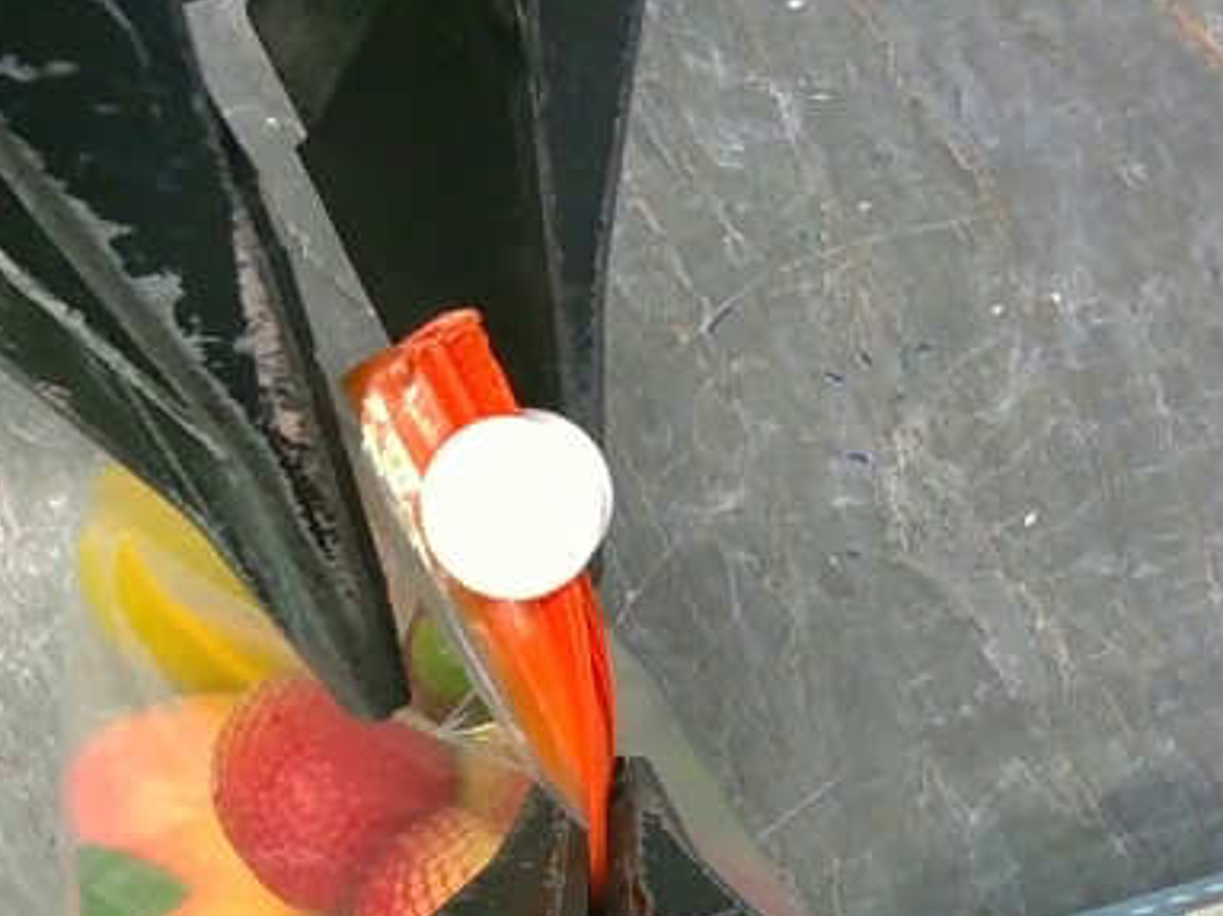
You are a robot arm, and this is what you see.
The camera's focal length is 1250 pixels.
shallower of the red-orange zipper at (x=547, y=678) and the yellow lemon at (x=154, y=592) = the red-orange zipper
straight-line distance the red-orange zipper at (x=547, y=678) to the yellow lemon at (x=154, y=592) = 255 millimetres
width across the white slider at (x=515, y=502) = 16 millimetres
